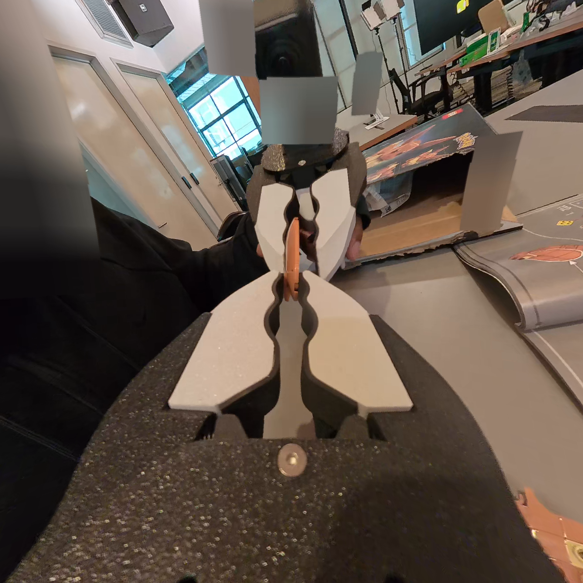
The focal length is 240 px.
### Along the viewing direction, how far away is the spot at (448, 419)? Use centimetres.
Approximately 6.1 centimetres.

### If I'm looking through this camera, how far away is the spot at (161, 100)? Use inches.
Approximately 128.7 inches.

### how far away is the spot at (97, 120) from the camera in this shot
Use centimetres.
Approximately 223.1 centimetres.

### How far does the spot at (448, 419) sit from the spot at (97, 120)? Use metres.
Approximately 3.242 metres.

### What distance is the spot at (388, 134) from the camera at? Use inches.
Approximately 60.0 inches.

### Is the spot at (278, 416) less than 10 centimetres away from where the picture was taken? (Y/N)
N.

